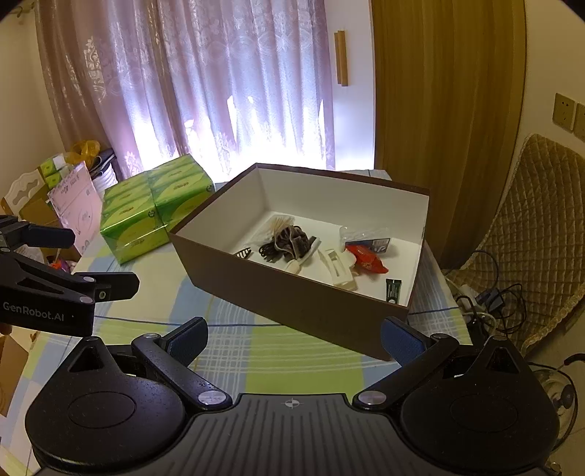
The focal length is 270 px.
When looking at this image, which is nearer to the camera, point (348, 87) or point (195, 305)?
point (195, 305)

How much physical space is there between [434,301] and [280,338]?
23.8cm

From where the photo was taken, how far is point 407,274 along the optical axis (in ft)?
1.368

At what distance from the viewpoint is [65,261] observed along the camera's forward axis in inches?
38.40

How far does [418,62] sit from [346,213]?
44.3cm

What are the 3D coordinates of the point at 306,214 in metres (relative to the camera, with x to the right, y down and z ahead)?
(0.030, -0.080, 0.553)

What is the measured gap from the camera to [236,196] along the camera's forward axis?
498 mm

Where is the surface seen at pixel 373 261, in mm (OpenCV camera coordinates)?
(126, 13, 407)

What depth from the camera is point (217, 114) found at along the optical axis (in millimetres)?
1340

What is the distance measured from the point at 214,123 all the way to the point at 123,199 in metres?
1.023

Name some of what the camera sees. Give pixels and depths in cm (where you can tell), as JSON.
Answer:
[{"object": "red packet", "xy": [366, 260], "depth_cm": 39.7}, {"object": "cream hair clip", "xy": [338, 269], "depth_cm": 42.1}, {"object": "dark green tube", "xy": [393, 289], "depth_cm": 38.7}, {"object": "black cable", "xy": [268, 250]}, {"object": "brown cardboard box", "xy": [293, 297], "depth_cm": 31.5}]

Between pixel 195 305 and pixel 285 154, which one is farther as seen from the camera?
pixel 285 154

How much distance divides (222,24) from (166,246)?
1.262 meters

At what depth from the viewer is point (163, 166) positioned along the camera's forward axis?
642mm

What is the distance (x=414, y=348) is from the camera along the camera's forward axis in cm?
9.6

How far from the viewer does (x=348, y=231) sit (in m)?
0.434

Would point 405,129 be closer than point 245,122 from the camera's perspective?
Yes

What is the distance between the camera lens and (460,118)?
1.910 ft
